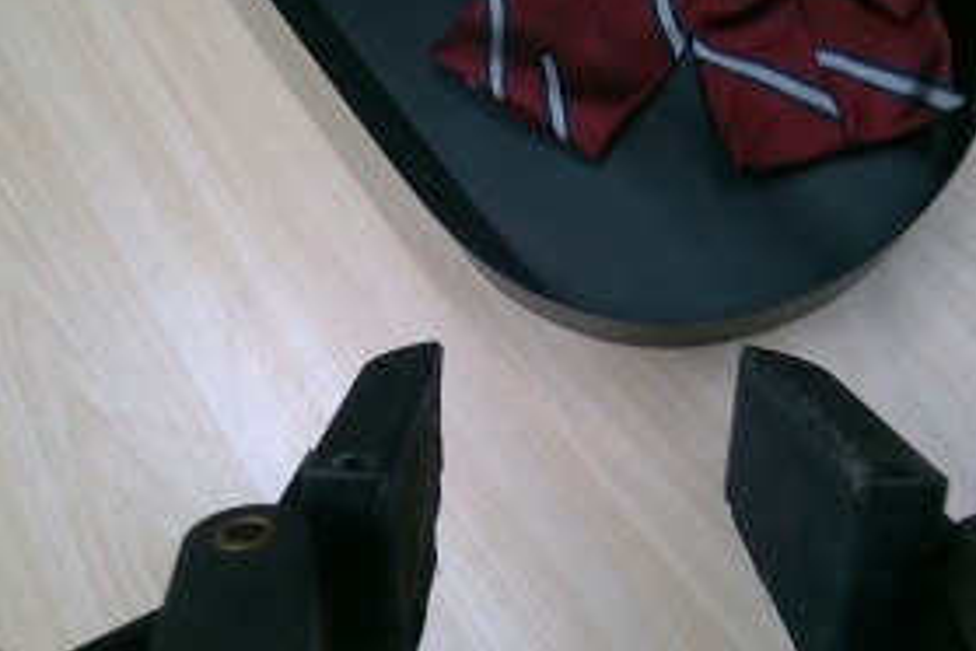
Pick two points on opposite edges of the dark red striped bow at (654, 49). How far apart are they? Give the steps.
True size ≈ 14.0 cm
Endpoints: (439, 49), (949, 49)
Size in the image = 949 − 439 = 510 px
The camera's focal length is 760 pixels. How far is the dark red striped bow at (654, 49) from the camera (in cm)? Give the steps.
Depth = focal length × true size / size in the image = 760 × 14.0 / 510 = 20.9 cm
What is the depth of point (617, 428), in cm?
20.5
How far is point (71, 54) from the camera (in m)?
0.267
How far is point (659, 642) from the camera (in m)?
0.191
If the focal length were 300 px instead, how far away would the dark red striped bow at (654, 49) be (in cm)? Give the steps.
Depth = focal length × true size / size in the image = 300 × 14.0 / 510 = 8.2 cm
